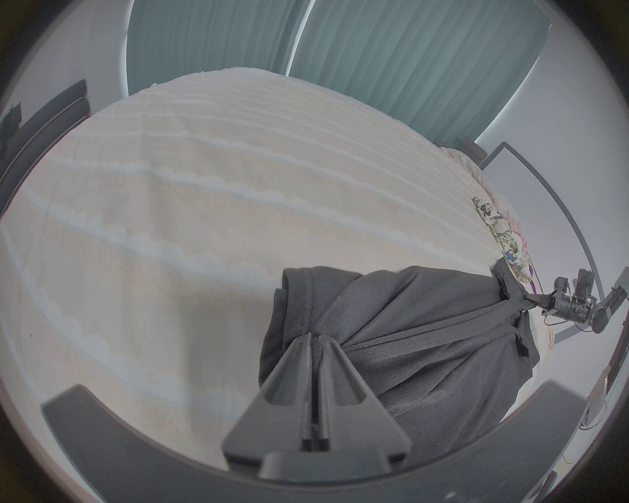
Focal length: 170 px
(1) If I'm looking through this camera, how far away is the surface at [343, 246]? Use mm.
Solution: About 149 mm.
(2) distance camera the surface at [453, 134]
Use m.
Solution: About 1.152 m.
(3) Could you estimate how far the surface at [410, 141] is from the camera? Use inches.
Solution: About 22.2 in.
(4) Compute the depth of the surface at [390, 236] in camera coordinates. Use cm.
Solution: About 18.0 cm.
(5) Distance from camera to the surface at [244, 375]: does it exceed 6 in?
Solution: Nope.
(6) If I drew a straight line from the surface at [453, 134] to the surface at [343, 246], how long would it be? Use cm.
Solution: About 202.4 cm.
